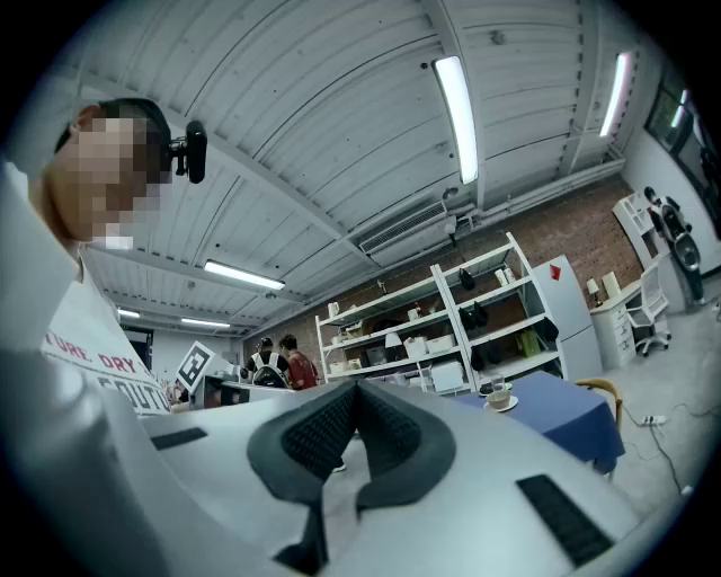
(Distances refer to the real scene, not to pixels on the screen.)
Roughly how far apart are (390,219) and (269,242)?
171.1cm

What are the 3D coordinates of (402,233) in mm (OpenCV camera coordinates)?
(569, -806, 2152)

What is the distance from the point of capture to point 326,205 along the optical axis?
1.849m

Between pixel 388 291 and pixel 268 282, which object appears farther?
pixel 388 291

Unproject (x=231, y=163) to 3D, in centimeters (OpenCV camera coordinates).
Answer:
(-101.5, -103.3, 95.5)

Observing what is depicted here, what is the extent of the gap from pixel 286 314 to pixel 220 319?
5.959 ft

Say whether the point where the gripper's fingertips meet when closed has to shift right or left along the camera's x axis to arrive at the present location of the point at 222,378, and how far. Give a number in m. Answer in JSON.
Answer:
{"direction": "left", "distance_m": 0.176}

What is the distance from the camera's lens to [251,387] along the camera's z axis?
6.96 inches

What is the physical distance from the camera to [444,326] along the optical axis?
2291 mm

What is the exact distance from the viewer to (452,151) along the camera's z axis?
4.599 feet

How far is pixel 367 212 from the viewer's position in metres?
2.084

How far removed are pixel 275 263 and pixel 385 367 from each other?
2.266 m

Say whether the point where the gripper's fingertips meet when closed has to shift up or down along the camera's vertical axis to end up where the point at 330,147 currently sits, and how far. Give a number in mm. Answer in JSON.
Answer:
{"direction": "up", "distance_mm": 1381}

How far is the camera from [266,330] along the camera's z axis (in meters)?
4.513

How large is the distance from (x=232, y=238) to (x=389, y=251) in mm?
2170

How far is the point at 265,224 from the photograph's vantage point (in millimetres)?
1839

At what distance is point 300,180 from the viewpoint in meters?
1.478

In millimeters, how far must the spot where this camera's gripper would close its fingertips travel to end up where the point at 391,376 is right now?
1993

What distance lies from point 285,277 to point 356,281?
51.52 inches

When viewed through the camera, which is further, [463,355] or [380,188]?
[380,188]

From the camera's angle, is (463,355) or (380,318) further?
(380,318)

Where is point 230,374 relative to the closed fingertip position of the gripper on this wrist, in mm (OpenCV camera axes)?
(-182, 64, 93)

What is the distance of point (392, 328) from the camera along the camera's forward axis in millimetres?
2031

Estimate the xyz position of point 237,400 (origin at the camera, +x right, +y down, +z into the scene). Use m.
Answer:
(-0.154, 0.134, 0.166)

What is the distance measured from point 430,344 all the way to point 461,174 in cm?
176.9

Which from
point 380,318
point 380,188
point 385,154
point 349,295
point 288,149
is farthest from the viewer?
point 349,295

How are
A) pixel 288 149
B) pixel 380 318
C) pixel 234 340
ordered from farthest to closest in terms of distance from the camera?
pixel 234 340 → pixel 380 318 → pixel 288 149
